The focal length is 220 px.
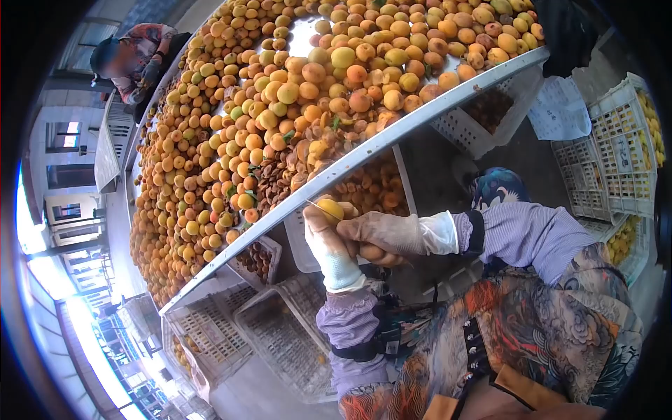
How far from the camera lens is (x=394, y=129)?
31.3 centimetres

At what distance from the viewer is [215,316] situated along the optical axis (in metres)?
0.73

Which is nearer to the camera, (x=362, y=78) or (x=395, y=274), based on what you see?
(x=362, y=78)

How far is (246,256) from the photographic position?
977 millimetres

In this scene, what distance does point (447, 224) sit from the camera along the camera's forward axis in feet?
0.84

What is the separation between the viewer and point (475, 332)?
0.23 m

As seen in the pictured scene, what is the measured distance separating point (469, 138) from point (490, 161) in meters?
0.19

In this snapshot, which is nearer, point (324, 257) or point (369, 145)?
point (324, 257)

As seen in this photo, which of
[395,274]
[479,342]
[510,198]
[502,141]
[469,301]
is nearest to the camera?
[479,342]

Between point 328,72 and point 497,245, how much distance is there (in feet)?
1.36

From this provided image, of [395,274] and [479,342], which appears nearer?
[479,342]

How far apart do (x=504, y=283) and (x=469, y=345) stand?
146mm

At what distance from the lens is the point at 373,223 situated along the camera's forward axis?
0.917ft

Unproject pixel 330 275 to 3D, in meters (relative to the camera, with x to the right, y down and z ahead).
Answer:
(-0.021, 0.084, 0.292)

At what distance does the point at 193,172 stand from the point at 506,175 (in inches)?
31.41

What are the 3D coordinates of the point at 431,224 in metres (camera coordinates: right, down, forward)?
(0.112, 0.012, 0.266)

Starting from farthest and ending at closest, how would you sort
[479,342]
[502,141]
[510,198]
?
[502,141]
[510,198]
[479,342]

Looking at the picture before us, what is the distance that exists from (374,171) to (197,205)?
1.919 ft

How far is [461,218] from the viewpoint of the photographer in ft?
0.84

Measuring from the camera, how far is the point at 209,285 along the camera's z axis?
1.15 m

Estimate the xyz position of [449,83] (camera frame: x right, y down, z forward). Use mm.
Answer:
(180, -228, 287)

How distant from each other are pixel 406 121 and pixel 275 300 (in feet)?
3.29

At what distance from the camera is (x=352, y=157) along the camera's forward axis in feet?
1.12
